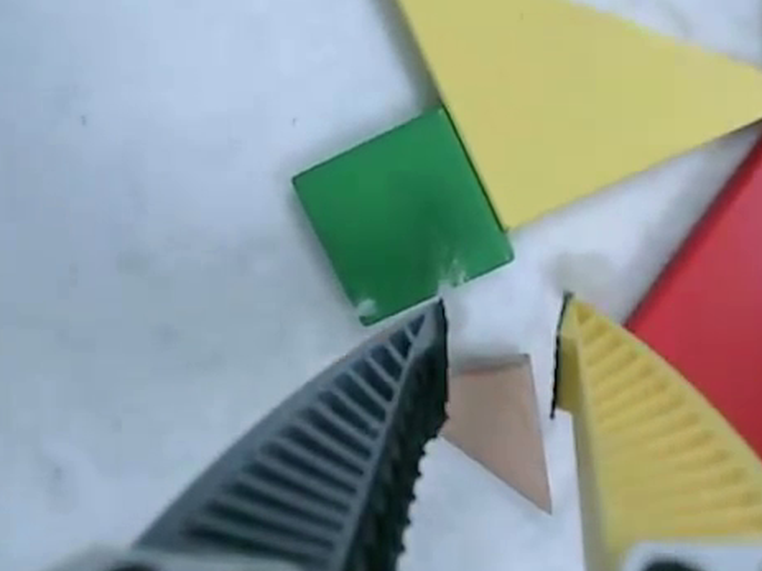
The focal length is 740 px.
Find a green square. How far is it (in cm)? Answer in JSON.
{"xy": [400, 216], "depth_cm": 15.6}
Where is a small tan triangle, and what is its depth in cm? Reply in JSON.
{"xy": [506, 428], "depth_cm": 16.6}
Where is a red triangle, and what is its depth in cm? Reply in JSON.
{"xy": [754, 315], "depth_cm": 15.6}
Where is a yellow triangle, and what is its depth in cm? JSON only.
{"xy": [565, 91], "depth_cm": 15.4}
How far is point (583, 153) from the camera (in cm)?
15.4
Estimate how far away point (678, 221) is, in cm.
16.3
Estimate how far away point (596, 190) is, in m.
0.155
